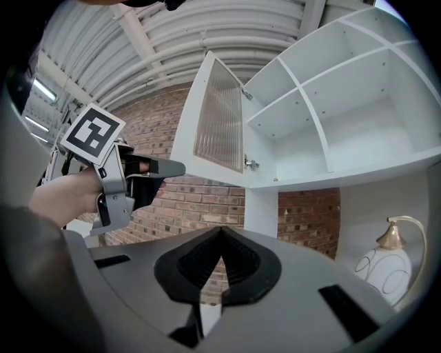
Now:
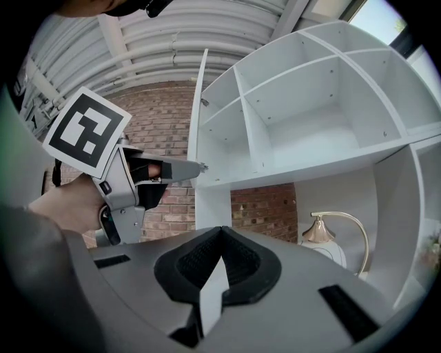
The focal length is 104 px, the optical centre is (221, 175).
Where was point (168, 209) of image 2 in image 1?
[207, 208]
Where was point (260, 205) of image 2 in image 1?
[305, 210]
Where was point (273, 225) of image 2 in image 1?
[316, 232]
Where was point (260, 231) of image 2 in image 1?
[302, 238]
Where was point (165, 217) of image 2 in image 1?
[203, 217]
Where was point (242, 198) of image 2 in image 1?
[287, 202]
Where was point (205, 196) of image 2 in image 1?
[256, 198]
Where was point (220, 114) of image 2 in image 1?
[273, 107]
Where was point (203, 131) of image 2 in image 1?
[251, 126]
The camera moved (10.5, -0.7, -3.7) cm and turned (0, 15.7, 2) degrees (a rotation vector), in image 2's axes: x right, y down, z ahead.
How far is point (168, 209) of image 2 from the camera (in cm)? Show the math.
Same point in image 1: (207, 208)
Lens distortion: too large to triangulate
Estimated depth ≈ 64.6 cm
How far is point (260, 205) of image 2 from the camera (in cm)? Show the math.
Same point in image 1: (305, 210)
Lens distortion: too large to triangulate
Estimated depth ≈ 74.9 cm
